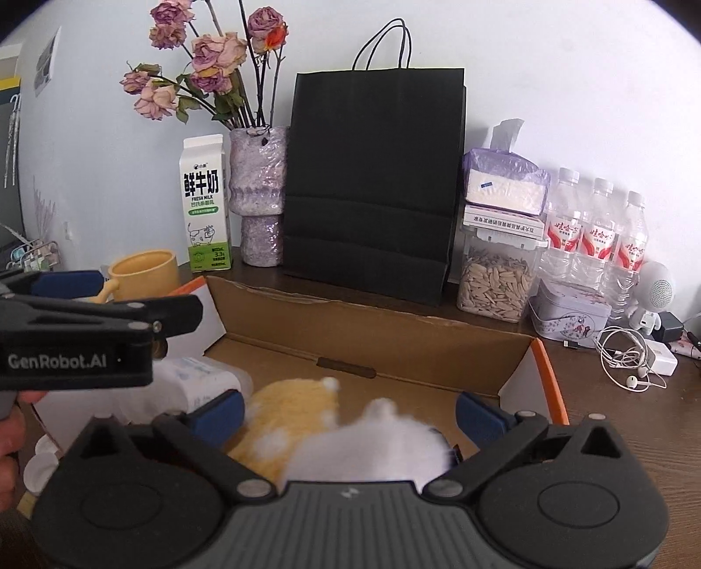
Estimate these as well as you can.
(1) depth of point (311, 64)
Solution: 0.450 m
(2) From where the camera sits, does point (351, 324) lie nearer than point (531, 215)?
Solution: yes
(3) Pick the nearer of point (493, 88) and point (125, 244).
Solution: point (493, 88)
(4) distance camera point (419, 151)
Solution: 0.367 m
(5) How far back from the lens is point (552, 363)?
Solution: 0.329 m
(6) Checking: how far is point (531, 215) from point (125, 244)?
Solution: 1.102 m
